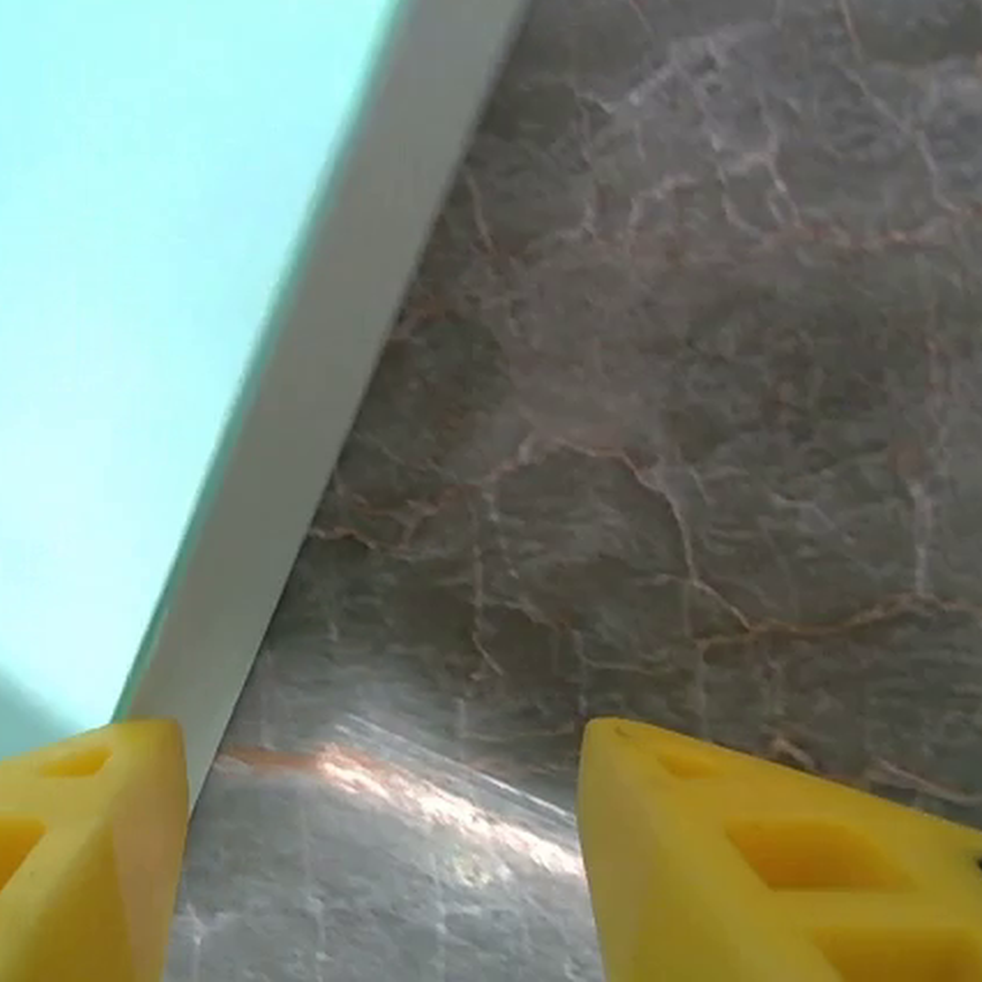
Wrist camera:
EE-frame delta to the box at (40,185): left 1.9 inches; up 1.9 inches; forward 2.3 inches
